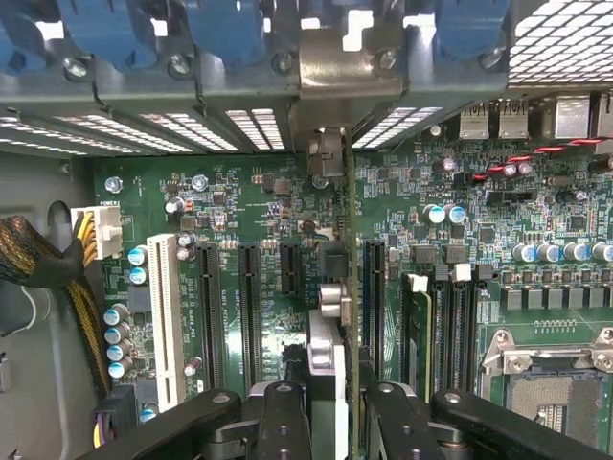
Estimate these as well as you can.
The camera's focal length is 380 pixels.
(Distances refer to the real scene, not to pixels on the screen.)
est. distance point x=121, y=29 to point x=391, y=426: 0.094 m.
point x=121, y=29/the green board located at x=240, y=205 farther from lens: The green board located at x=240, y=205.
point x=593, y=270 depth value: 0.191 m.
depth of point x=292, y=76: 0.076 m.
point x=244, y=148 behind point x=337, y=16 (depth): 0.090 m.
